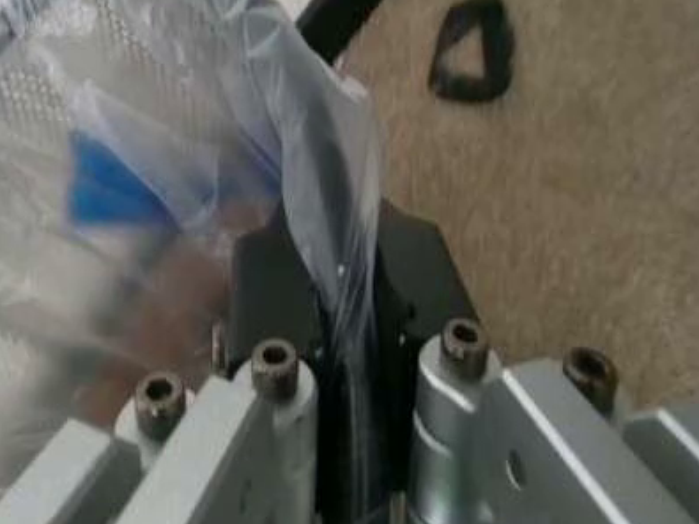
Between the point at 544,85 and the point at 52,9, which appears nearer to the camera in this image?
the point at 52,9

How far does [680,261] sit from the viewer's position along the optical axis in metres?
0.325

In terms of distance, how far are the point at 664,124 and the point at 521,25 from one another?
0.098 meters

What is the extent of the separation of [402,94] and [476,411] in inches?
14.05

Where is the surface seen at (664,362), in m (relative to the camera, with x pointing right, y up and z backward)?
(0.156, -0.037, -0.320)

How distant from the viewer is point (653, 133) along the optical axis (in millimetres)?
342

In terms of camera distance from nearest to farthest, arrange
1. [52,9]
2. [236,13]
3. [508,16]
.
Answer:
[236,13]
[52,9]
[508,16]

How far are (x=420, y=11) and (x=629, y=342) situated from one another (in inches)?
8.65

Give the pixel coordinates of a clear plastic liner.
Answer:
(142, 100)

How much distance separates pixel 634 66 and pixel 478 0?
0.106 m

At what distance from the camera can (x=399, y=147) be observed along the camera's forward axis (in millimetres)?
429

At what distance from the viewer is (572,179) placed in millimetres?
362

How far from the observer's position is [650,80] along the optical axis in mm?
346

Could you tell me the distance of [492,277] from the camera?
37.9cm

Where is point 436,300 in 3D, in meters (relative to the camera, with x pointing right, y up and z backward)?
(0.015, -0.005, -0.108)

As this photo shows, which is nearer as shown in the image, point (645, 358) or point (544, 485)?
point (544, 485)

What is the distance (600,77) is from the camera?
0.361 m

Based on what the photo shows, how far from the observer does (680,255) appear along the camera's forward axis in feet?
1.069
